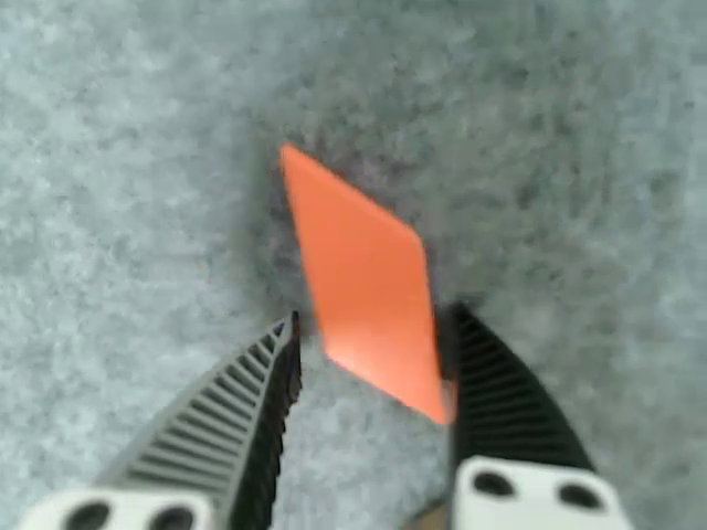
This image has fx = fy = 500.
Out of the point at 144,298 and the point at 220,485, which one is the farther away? point at 144,298
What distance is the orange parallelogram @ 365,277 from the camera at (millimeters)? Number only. 115
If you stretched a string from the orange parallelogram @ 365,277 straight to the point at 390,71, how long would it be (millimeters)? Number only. 45
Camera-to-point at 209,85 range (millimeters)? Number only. 105
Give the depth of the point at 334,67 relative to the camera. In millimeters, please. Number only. 102
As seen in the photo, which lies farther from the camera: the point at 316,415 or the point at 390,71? point at 316,415
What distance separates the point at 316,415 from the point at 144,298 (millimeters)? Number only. 52
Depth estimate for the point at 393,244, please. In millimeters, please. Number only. 111
